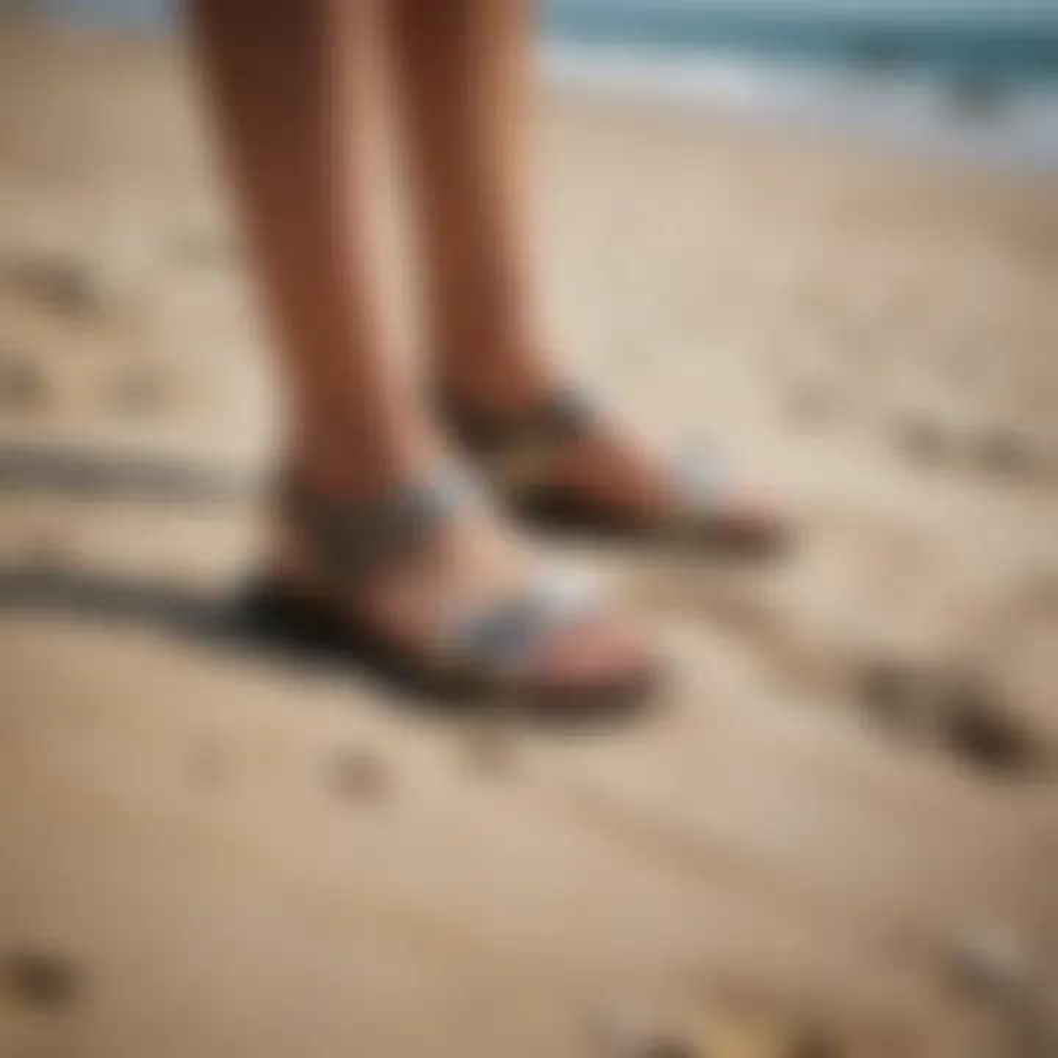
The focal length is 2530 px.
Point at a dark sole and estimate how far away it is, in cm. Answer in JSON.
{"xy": [418, 676], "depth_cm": 129.3}
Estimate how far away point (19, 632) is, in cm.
131.1
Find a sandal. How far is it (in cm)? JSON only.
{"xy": [456, 645], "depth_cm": 127.9}
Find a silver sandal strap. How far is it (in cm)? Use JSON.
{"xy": [376, 520], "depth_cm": 129.1}
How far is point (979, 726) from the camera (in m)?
1.27
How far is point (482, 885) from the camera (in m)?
1.14
